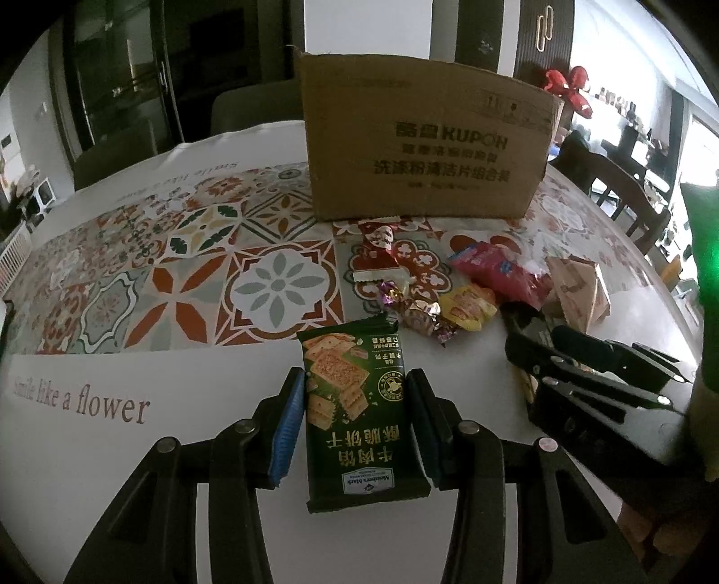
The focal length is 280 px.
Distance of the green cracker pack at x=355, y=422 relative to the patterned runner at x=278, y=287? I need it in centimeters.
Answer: Roughly 12.3 cm in a straight line.
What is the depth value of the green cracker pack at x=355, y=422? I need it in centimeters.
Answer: That's 10.4 cm.
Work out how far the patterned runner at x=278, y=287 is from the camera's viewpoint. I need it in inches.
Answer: About 7.7 in from the camera.
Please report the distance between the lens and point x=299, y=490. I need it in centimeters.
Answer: Looks like 11.2 cm.
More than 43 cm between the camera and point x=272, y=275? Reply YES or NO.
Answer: NO
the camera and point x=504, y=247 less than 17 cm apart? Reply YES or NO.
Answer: NO
